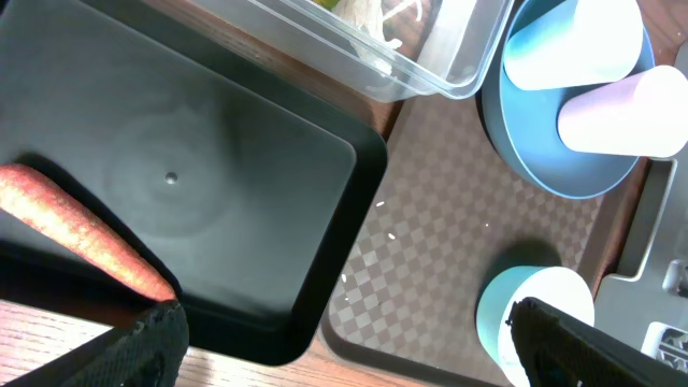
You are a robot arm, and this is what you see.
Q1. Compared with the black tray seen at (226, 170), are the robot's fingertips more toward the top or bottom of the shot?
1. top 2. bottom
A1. 2

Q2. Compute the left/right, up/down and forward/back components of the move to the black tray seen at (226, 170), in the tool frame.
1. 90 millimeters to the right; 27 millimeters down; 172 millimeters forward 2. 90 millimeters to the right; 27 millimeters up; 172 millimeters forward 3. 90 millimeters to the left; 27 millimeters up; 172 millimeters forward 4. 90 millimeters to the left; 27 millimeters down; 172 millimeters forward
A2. 4

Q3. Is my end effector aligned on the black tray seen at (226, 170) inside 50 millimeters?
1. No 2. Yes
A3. 1

